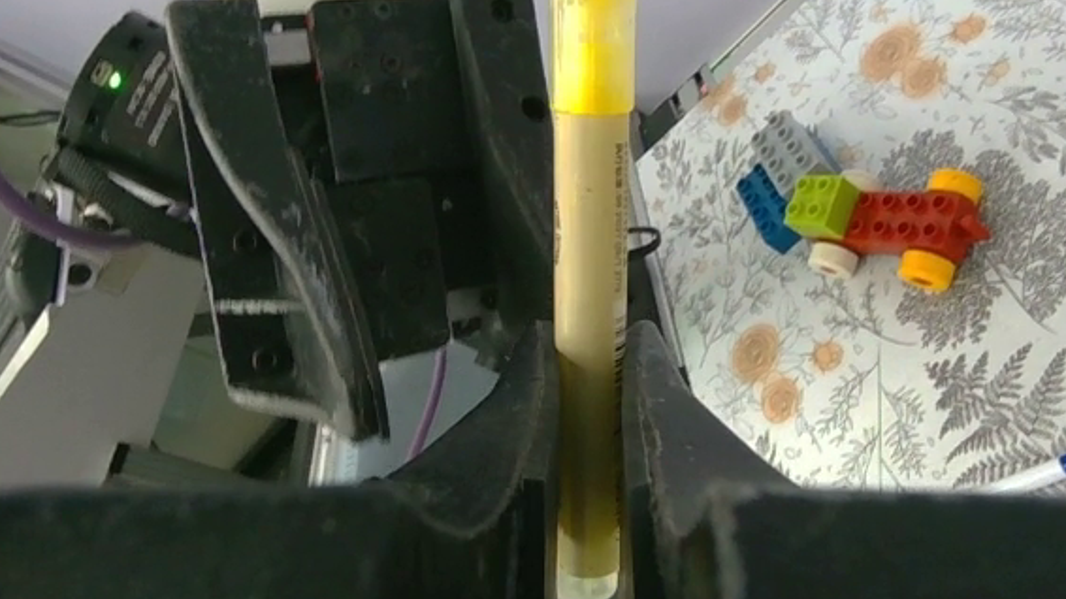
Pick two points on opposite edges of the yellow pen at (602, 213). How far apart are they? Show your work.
Physical size ≈ 1.1 cm
Edges: (556, 213), (628, 213)
Size in the image = 628 - 556 = 72 px
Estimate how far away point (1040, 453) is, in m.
0.360
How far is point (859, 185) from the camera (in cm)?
49.9
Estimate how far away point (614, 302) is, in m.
0.122
